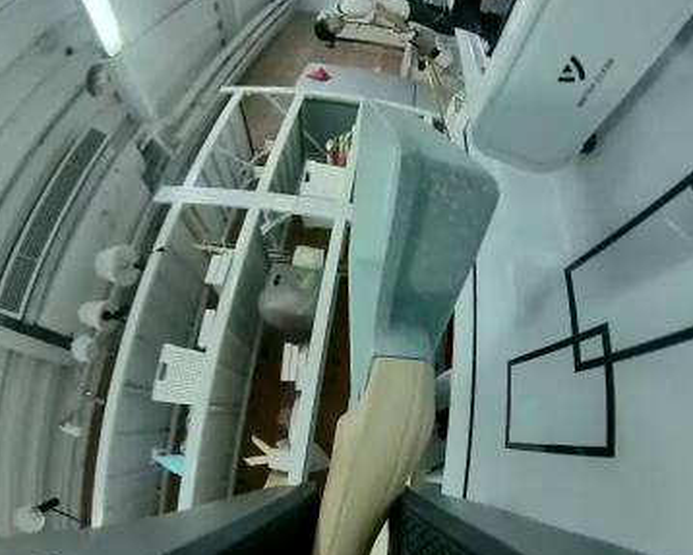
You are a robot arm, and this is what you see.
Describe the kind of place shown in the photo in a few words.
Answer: An indoor room with white shelving
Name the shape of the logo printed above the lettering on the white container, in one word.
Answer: Triangle
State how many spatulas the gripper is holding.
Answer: The gripper is holding one spatula.
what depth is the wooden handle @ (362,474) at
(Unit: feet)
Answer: About 0.3 ft.
